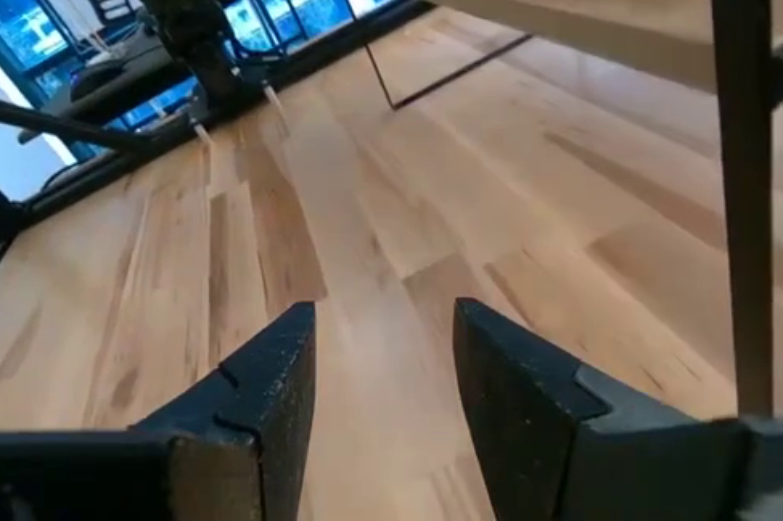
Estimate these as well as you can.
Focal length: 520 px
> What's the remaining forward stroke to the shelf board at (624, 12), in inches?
1.6
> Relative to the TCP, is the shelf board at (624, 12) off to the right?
yes
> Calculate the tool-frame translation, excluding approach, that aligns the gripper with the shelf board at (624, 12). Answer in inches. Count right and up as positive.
(2.4, 2.4)
